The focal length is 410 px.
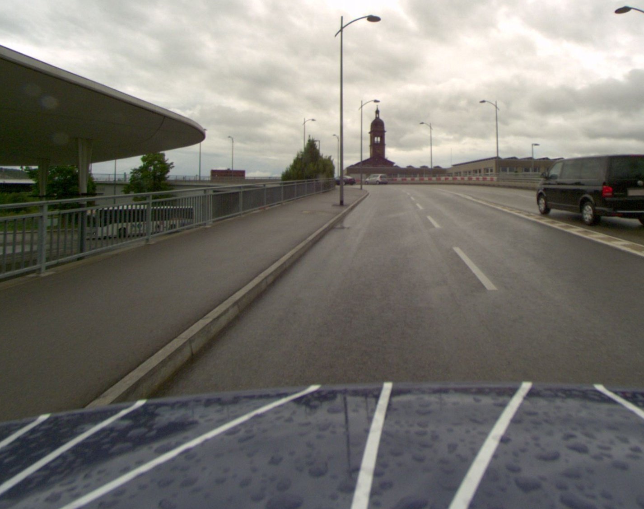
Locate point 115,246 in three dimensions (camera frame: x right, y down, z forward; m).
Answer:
(-3.49, -0.21, 7.96)

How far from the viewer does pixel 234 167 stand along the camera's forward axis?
77.6m

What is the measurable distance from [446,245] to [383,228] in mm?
3435

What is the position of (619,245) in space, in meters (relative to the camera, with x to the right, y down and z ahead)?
(6.38, -0.10, 8.01)

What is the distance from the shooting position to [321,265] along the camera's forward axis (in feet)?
25.8

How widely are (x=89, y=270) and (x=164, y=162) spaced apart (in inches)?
2264

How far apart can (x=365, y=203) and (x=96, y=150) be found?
16.6 metres

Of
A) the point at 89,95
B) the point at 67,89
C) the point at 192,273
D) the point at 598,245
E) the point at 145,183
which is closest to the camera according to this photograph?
the point at 192,273

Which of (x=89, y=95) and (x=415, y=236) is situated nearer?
(x=415, y=236)

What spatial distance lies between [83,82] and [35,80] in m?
1.42

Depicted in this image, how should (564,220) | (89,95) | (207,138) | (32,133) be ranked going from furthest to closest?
(207,138)
(32,133)
(89,95)
(564,220)

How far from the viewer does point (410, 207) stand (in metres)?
18.2

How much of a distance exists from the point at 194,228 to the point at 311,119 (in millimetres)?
44883

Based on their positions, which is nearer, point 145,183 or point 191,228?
point 191,228

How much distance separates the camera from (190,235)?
10.9 metres

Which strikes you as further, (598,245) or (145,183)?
(145,183)

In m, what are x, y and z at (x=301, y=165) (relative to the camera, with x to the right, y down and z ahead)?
(-1.37, -6.32, 29.46)

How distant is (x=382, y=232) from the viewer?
11570 mm

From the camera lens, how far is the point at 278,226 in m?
12.1

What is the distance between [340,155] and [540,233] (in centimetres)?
1026

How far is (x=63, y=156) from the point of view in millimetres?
30831

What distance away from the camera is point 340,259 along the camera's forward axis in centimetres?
831

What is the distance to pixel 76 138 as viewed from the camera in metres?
21.0
